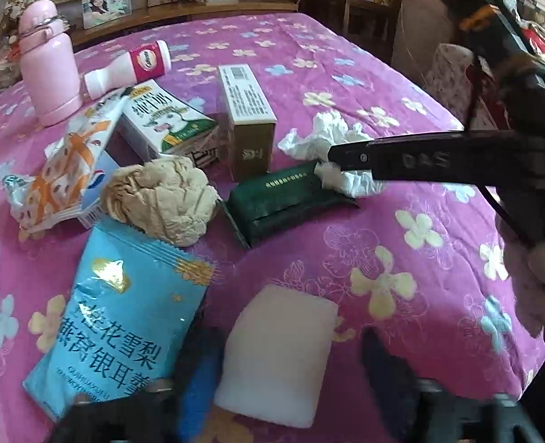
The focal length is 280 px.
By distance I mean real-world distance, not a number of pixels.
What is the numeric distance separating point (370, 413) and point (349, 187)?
0.131m

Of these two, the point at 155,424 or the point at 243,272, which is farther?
the point at 243,272

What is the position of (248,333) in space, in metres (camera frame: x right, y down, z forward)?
(-0.010, 0.043, 0.101)

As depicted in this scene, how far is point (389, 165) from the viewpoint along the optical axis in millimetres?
111

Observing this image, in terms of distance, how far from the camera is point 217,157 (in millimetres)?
199

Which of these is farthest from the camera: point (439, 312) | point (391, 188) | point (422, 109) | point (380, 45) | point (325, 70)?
point (380, 45)

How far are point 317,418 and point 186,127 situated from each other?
0.186 m

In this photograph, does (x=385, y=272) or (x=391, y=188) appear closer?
(x=385, y=272)

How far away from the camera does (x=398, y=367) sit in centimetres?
7.5

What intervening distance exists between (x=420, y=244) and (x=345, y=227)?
5.6cm

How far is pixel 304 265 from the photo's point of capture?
0.156m

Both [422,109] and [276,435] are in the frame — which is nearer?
[276,435]

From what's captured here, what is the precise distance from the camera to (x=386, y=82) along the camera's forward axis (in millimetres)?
358

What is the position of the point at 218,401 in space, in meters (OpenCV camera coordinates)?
(-0.021, 0.065, 0.085)

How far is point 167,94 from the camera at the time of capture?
0.198 m

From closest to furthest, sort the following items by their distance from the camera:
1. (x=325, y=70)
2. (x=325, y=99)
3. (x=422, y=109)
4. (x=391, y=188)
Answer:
1. (x=391, y=188)
2. (x=325, y=99)
3. (x=422, y=109)
4. (x=325, y=70)

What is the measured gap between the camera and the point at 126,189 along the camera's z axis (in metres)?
0.128

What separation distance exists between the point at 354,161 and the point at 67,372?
0.588 ft

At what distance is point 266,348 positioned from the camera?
0.323ft

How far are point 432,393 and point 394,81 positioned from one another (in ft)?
1.449

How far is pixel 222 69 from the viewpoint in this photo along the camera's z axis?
0.206 meters

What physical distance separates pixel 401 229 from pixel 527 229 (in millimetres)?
94

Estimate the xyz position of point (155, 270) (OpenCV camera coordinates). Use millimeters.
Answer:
(-58, 23, 126)
